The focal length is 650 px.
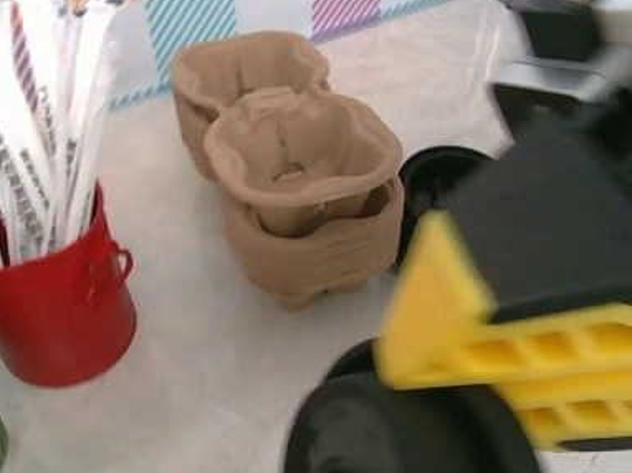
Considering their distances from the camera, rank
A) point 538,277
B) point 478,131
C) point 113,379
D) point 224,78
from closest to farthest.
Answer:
point 538,277, point 113,379, point 224,78, point 478,131

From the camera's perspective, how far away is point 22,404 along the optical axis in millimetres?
390

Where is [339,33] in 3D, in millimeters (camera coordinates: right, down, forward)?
(25, -222, 727)

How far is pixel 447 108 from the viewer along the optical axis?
0.603 meters

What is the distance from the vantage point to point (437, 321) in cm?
13.6

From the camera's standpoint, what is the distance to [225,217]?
0.408 metres

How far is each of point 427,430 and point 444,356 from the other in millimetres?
17

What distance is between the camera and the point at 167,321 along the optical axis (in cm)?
43.5

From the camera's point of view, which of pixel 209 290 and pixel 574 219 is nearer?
pixel 574 219

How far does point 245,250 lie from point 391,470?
0.842 feet

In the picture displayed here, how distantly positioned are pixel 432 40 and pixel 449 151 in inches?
10.31

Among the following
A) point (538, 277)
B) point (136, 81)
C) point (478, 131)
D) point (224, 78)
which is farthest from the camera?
point (136, 81)

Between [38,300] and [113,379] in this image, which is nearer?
[38,300]

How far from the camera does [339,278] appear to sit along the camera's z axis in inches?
15.57

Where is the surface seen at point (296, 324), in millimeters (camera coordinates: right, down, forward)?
(-13, 60, 436)

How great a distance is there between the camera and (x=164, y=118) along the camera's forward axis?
590 mm

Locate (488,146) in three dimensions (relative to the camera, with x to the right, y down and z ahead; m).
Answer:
(0.147, -0.076, 0.567)

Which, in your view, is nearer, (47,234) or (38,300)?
(38,300)

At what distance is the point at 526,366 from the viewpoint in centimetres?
13.2

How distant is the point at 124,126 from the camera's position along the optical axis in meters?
0.582

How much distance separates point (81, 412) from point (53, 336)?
5.8 centimetres

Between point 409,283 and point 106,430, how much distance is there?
0.956 ft

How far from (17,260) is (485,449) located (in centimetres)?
32.1
